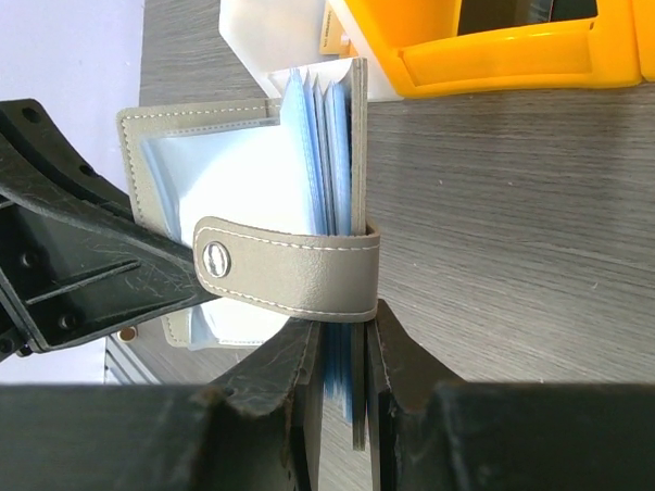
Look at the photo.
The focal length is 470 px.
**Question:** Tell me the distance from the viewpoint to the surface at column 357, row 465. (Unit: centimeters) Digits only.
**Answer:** 33.5

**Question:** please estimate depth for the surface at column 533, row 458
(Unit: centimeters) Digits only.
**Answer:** 3.0

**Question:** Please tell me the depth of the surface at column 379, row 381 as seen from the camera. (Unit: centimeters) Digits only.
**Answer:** 7.9

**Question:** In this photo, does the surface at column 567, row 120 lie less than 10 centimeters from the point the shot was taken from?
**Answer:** No.

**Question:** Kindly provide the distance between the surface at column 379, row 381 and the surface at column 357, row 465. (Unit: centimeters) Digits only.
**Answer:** 29.0

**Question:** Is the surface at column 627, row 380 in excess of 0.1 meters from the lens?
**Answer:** Yes.

